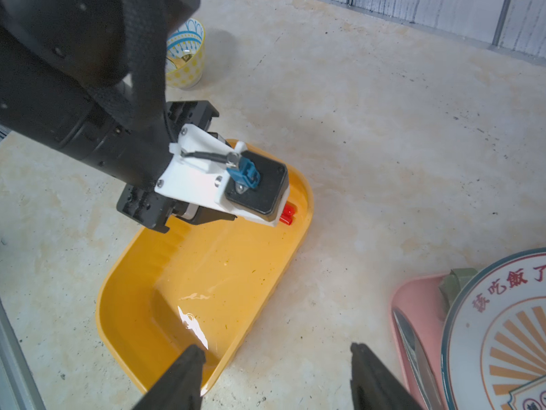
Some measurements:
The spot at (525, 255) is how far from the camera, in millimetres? I'd say 189 mm.
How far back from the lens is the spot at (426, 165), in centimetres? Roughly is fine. The camera is 28 cm from the spot at (426, 165).
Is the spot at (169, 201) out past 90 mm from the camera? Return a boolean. true
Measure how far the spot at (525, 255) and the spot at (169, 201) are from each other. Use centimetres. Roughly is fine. 30 cm or so.
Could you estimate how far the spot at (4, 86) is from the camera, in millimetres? The spot at (4, 86) sits about 101 mm away.
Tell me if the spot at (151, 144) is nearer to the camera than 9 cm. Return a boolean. false
